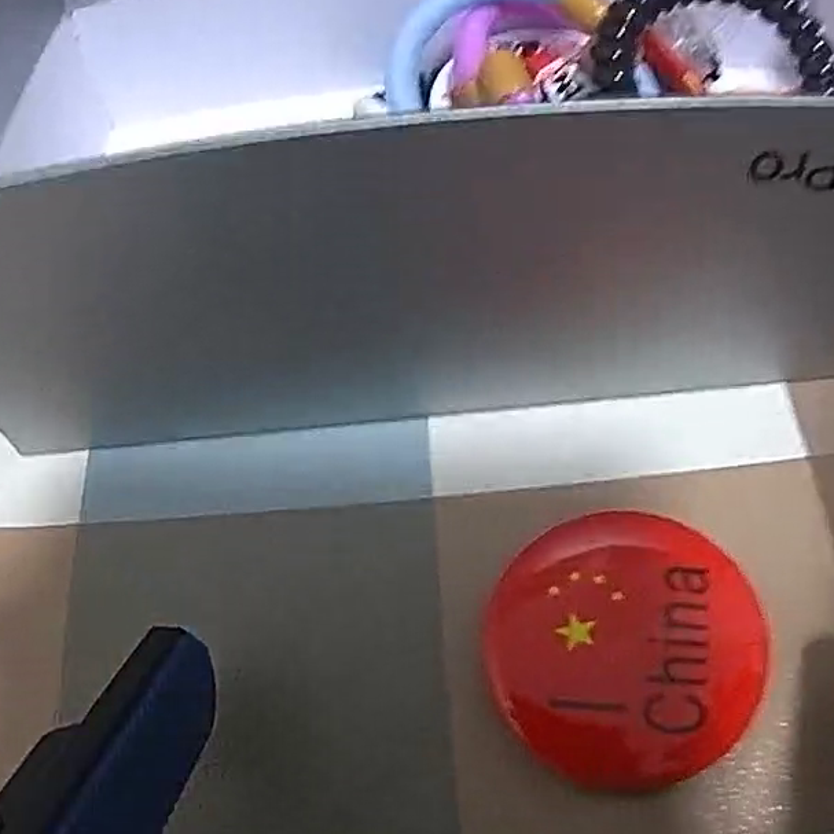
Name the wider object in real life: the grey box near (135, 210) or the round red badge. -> grey box
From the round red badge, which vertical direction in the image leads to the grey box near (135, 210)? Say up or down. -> up
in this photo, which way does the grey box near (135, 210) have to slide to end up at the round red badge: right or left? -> right
